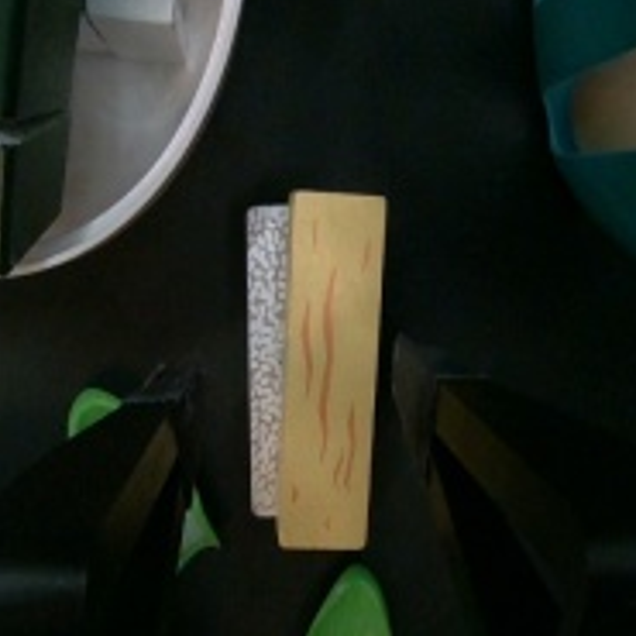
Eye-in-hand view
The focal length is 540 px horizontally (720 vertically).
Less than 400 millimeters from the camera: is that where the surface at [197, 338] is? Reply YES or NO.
YES.
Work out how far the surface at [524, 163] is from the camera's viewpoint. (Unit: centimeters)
Estimated at 19.8 centimeters.
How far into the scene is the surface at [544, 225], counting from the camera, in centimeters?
That's 20.1 centimeters.
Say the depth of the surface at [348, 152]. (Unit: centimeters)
That's 19.0 centimeters.
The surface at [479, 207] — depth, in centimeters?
The surface at [479, 207] sits about 19.7 centimeters away.
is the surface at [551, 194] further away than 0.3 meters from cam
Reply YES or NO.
NO.
